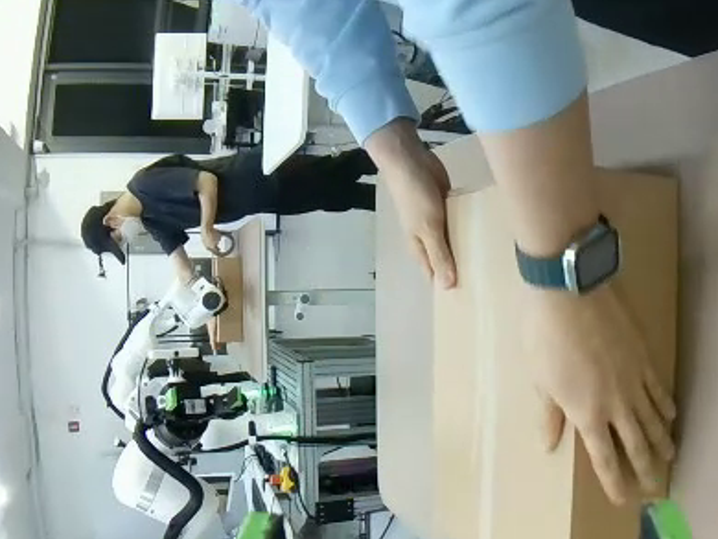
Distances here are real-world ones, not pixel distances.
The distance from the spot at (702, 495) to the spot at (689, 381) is nine centimetres.
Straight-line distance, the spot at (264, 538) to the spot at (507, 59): thirty-one centimetres.
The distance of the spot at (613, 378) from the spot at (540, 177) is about fifteen centimetres.
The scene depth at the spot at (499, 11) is thirty-five centimetres.
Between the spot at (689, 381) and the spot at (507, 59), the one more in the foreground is the spot at (507, 59).
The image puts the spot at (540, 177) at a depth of forty centimetres.
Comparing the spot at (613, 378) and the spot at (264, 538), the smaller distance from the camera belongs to the spot at (264, 538).
